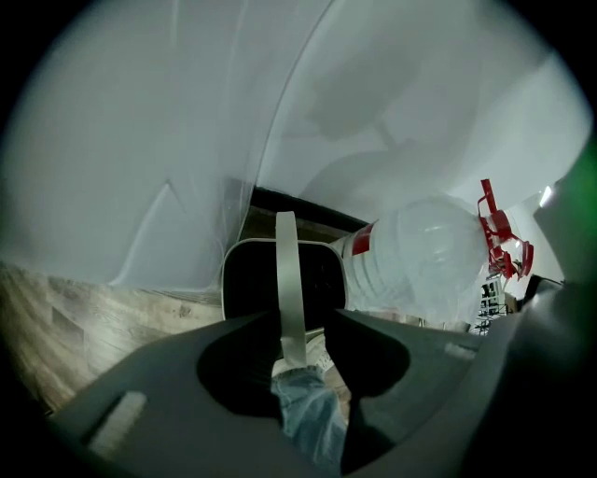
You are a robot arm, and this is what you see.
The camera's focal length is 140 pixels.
Operator: Order the spot at 205,316 and the spot at 415,233 by distance to the camera: which is closest?
Robot: the spot at 415,233
Operator: How much distance separates the camera from the spot at 398,130? Answer in centimetres.
Robot: 19.4 cm
Operator: The spot at 365,162 — depth? Answer in centimetres.
Robot: 27.8 cm
